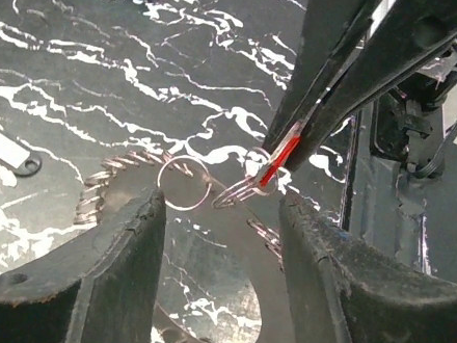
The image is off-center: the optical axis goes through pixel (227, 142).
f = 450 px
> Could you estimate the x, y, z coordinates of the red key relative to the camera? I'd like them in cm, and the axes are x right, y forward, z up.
(1.8, 15.1, -0.6)
